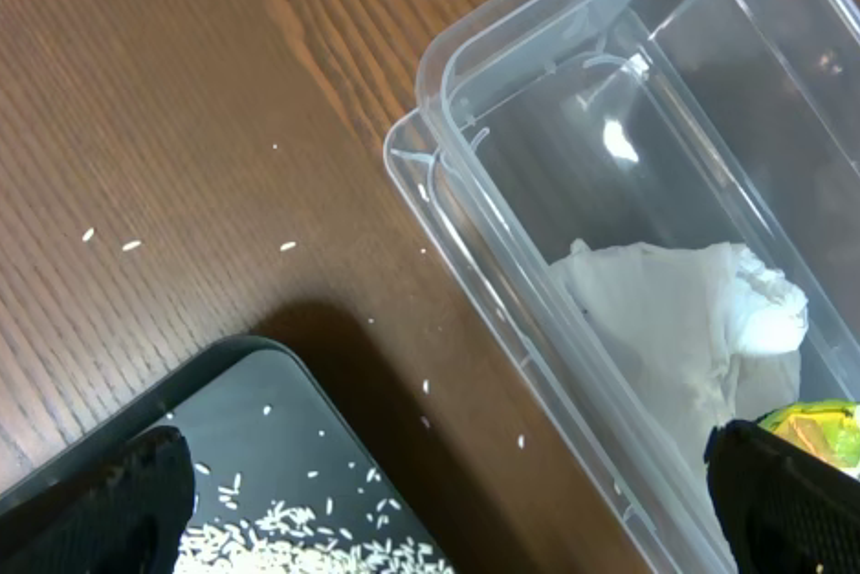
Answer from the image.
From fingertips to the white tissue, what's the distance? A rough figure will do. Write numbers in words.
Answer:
one hundred ninety millimetres
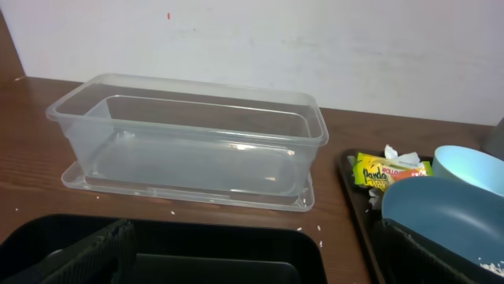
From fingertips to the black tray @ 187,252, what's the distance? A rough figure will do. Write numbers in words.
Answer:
one hundred eighty-nine millimetres
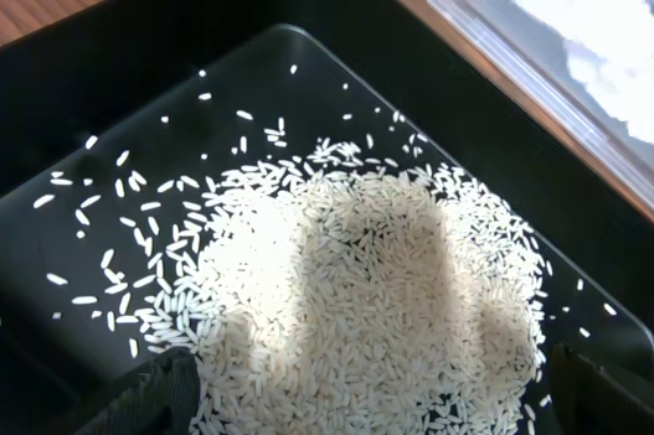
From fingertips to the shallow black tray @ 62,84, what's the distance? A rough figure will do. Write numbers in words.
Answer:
one hundred thirty millimetres
